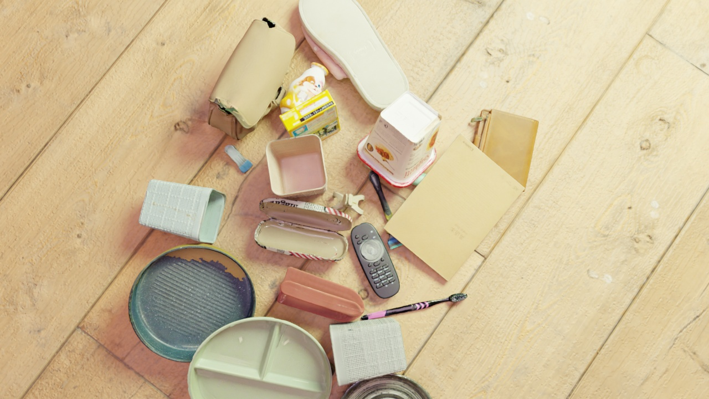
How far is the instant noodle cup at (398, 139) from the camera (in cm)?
83.9
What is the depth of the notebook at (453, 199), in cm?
87.7
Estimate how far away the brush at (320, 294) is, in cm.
85.5
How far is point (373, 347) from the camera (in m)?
0.793
